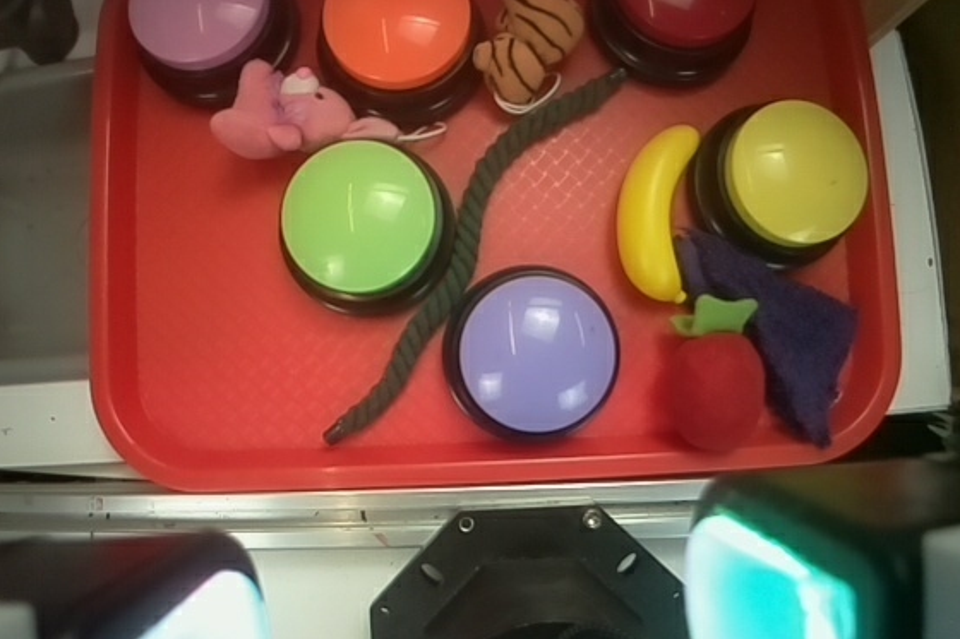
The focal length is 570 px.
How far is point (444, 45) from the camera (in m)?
0.260
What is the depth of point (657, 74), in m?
0.283
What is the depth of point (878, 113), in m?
0.282
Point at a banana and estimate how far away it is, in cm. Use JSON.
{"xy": [648, 211], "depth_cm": 27.1}
